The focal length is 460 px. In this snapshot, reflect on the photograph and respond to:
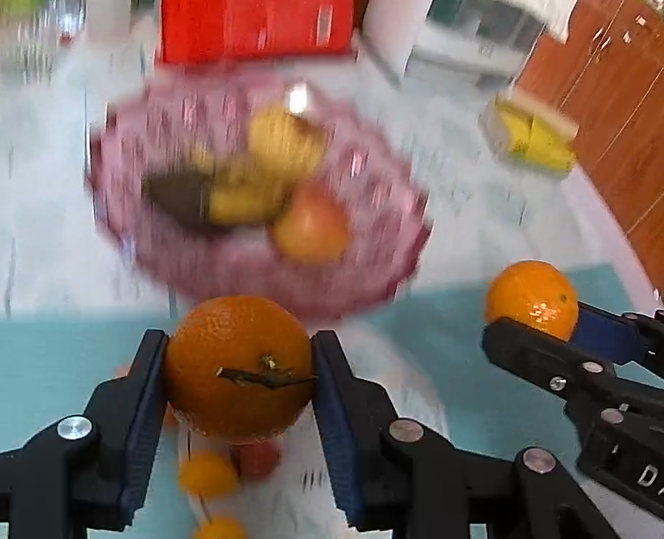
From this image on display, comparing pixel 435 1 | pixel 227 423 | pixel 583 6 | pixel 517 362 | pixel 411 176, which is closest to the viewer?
pixel 227 423

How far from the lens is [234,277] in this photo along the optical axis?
33.9 cm

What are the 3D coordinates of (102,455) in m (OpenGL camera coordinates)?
(-0.038, -0.034, -0.067)

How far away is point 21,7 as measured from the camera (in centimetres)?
40.7

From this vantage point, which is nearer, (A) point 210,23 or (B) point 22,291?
(B) point 22,291

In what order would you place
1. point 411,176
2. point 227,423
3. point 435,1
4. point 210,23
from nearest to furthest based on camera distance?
point 227,423 → point 411,176 → point 210,23 → point 435,1

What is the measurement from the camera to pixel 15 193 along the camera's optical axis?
1.056 feet

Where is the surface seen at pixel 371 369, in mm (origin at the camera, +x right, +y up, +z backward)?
(33, -79, -354)

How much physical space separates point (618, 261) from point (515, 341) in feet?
1.892

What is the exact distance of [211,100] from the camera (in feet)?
1.323

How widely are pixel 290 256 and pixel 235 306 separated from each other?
0.801ft

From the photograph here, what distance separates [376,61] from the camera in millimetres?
665

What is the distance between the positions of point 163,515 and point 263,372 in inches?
8.19

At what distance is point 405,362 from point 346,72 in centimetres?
43.3

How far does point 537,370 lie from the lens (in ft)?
0.472

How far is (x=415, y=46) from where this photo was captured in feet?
1.884

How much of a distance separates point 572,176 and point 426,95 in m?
0.287

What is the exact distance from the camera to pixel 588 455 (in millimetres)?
105

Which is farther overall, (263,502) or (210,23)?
(210,23)

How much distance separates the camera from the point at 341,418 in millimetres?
88

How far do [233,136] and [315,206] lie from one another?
13.8 cm

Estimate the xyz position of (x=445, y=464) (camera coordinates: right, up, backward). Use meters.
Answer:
(0.021, -0.033, -0.073)

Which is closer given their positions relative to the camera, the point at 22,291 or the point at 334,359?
the point at 334,359
